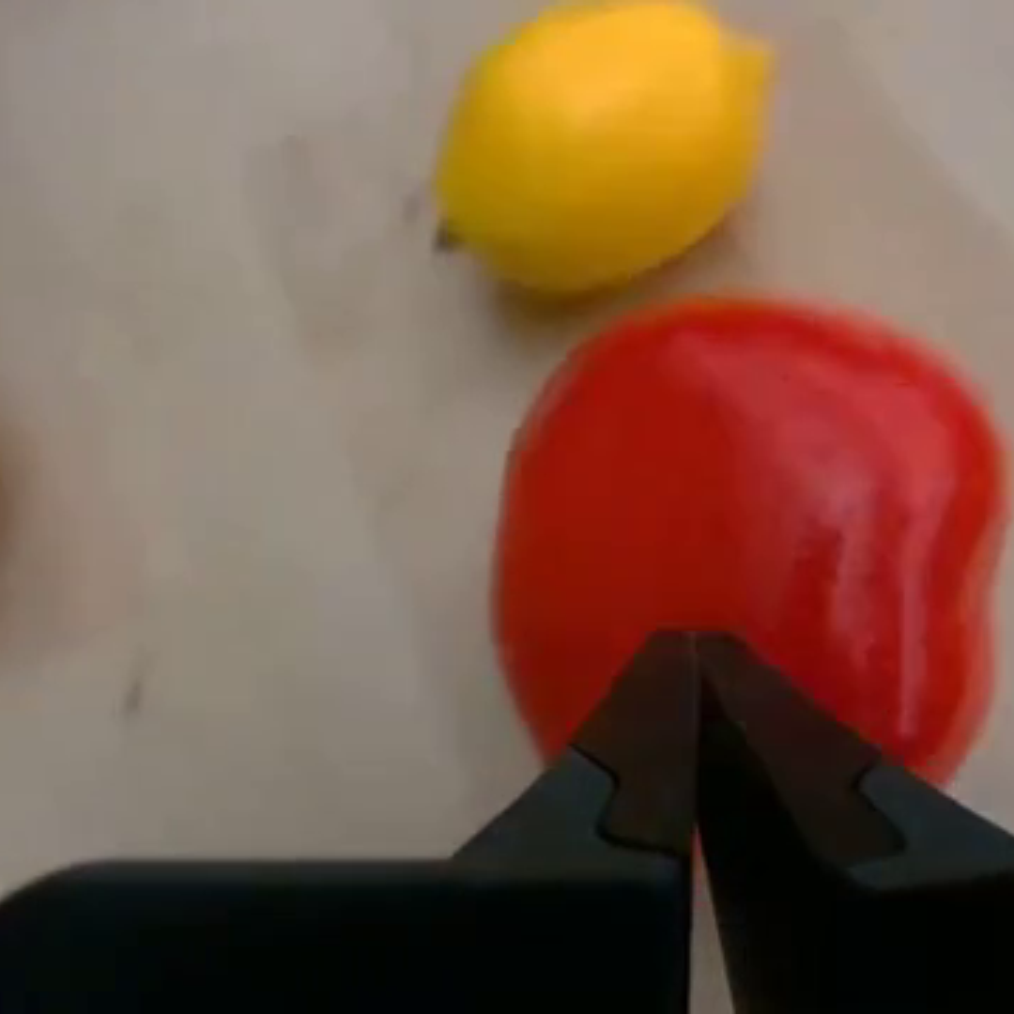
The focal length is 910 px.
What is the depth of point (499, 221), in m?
0.160
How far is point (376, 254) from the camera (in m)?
0.186
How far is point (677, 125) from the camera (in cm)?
15.7
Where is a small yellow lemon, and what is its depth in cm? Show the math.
Position in the image: (598, 139)
Edges: (440, 150), (761, 150)
Size in the image = 761 - 440 = 321 px
True size ~ 5.9 cm
Depth = focal length * true size / size in the image = 910 * 5.9 / 321 = 16.7 cm
